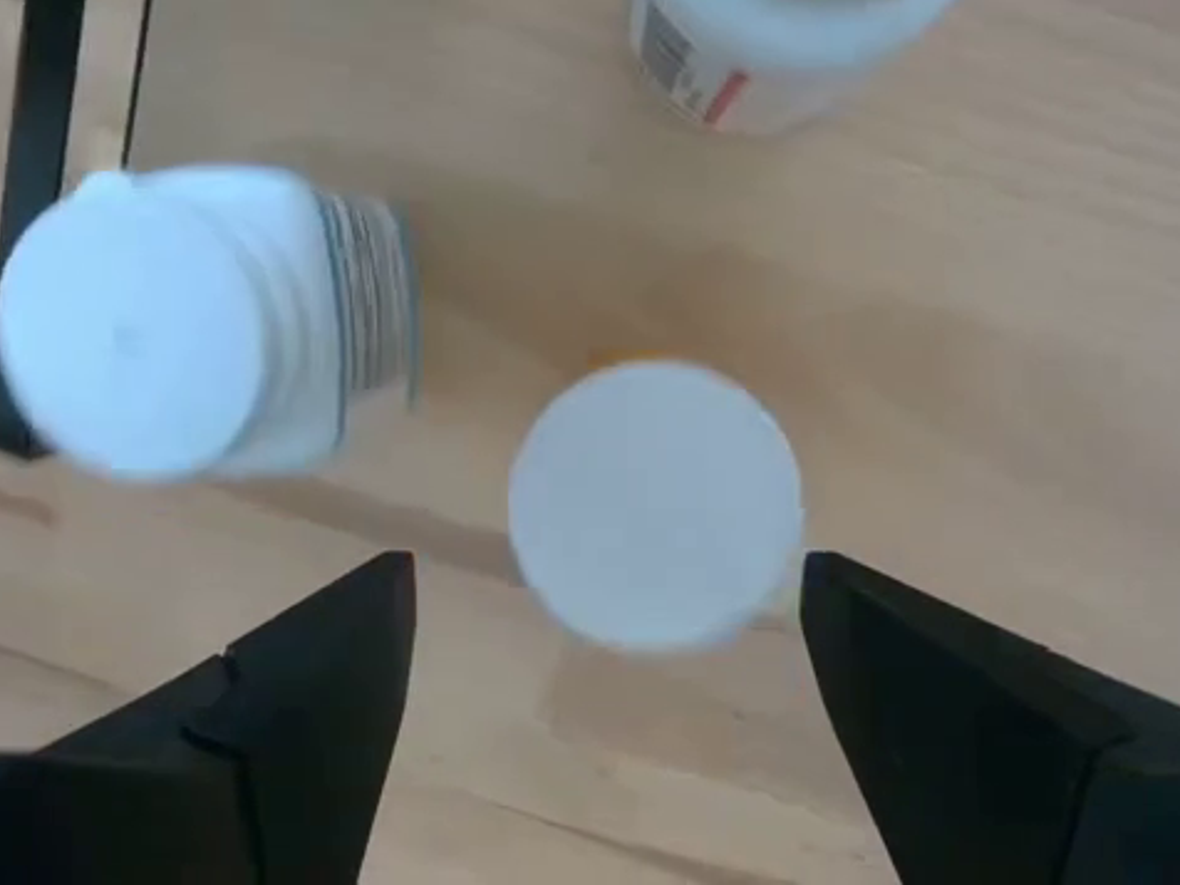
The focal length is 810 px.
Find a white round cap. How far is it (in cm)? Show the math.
Location: (655, 477)
Edge pixels: (509, 506), (801, 506)
Span in the image = 801 - 509 = 292 px
Actual span ~ 4.4 cm
Depth = focal length * actual span / span in the image = 810 * 4.4 / 292 = 12.2 cm
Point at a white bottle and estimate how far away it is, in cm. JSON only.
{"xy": [204, 325], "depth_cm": 10.5}
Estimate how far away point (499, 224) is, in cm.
17.9
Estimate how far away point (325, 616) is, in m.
0.083
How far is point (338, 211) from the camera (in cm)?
13.7
